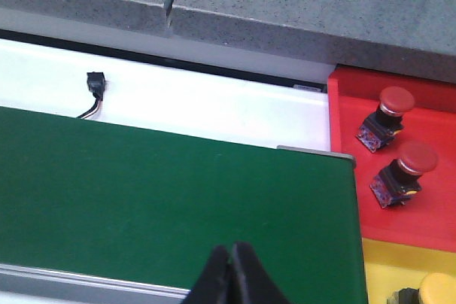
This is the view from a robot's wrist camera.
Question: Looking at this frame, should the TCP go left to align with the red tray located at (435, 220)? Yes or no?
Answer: no

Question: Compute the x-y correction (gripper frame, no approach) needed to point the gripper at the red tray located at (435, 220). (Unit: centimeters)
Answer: right: 22.1cm / down: 12.2cm

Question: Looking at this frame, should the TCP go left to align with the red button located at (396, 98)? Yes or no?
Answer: no

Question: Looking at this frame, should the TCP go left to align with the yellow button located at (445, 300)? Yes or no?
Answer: no

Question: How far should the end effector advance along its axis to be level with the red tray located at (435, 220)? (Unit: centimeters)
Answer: 26.9cm

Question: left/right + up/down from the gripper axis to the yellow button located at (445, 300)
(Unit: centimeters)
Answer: right: 15.7cm / down: 11.7cm

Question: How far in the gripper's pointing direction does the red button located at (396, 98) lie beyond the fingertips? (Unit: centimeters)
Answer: 31.4cm

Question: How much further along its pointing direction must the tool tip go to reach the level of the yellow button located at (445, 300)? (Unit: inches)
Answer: 5.2in

